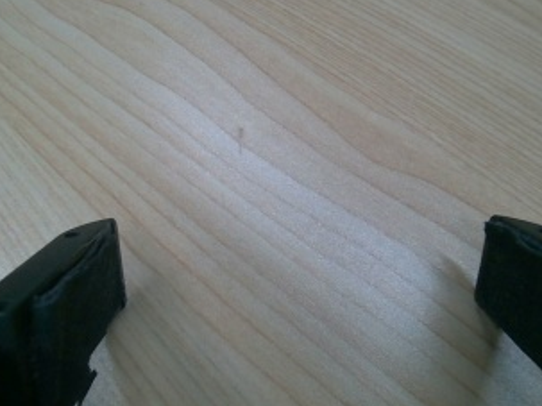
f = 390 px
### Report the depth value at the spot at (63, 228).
Around 4.2in

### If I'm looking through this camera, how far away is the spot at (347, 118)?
Around 5.0in

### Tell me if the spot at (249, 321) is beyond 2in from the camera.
Yes

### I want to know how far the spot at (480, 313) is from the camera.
Around 3.9in

